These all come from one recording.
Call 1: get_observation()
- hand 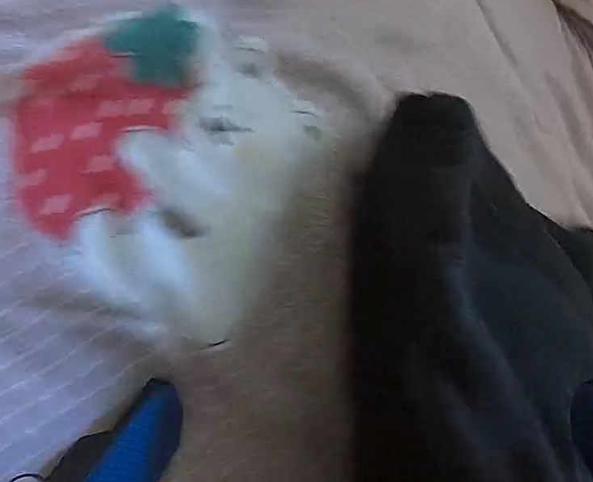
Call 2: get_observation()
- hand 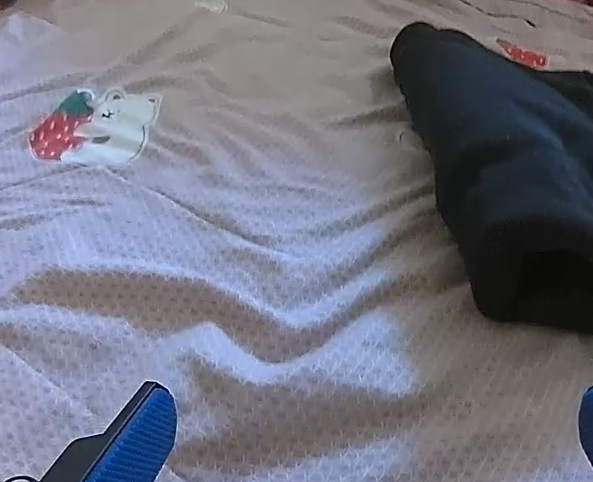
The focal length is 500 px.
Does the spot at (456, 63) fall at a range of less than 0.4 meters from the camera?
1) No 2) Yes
2)
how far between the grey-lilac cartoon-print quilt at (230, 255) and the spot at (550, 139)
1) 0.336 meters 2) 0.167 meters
2)
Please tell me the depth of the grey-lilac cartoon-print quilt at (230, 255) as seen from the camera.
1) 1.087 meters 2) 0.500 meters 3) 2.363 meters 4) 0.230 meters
4)
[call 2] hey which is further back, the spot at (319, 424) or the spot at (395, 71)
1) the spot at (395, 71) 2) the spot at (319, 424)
1)
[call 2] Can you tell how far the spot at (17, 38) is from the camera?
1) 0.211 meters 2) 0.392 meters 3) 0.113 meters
2)
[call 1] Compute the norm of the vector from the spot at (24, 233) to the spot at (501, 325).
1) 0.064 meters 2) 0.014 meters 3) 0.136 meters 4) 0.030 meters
3)
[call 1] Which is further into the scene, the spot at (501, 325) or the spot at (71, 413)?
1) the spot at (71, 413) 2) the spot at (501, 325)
2)
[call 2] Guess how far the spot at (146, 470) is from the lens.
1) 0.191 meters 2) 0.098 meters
2)
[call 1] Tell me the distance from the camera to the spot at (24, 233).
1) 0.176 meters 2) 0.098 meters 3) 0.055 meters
2)
